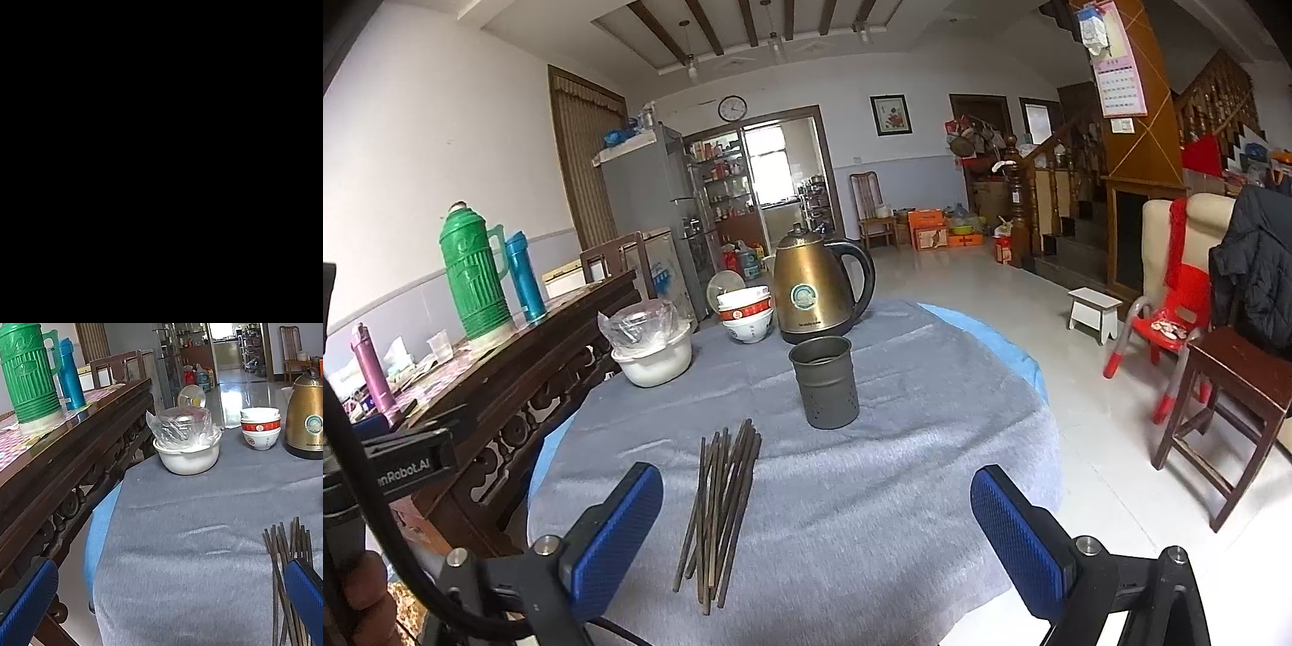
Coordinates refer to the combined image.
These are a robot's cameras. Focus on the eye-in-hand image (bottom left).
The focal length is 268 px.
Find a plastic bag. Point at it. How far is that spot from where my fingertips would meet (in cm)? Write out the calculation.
Where the fingertips would meet: pixel (168, 553), depth ≈ 13.1 cm
Plastic bag: pixel (182, 429), depth ≈ 62.1 cm
Forward = object depth - fingertip depth = 62.1 - 13.1 = 49.0 cm
Right of the fingertips ≈ 3.0 cm
Down from the fingertips ≈ -16.3 cm
Straight-line distance = √(forward² + right² + down²) = √(49.0² + 3.0² + (-16.3)²) = 51.7 cm
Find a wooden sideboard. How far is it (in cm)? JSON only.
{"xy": [18, 489], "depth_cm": 40.2}
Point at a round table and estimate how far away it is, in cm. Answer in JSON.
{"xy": [192, 576], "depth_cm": 40.4}
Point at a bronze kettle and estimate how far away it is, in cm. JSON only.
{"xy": [316, 418], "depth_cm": 58.6}
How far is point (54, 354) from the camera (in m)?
0.60
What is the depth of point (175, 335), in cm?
387.2
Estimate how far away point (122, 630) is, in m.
0.34
